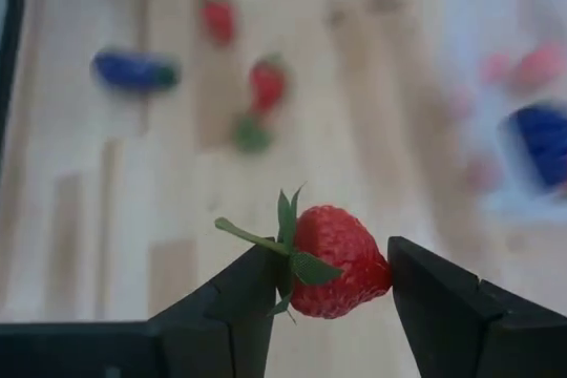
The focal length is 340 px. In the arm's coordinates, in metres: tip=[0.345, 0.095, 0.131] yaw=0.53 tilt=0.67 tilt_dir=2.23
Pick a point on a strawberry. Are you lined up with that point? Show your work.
Strawberry: at (331, 260)
Going straight down, the gripper lands at: (334, 249)
Offset right in the image ≈ -0.001 m
Offset up in the image ≈ -0.005 m
Image right, in the arm's axes = (cos(yaw), sin(yaw)) = (cos(0.53), sin(0.53)) = (0.863, 0.506)
Image up, in the arm's axes = (-sin(yaw), cos(yaw)) = (-0.506, 0.863)
Move = offset right · image right + offset up · image up = -0.001 · (0.863, 0.506) + (-0.005) · (-0.506, 0.863) = (0.002, -0.005) m
Goal = tip + move = (0.345, 0.095) + (0.002, -0.005) = (0.347, 0.090) m
Distance to move = √(0.002² + (-0.005)²) = 0.005 m
Lined up (within 0.02 m)? 0.005 < 0.02, so yes
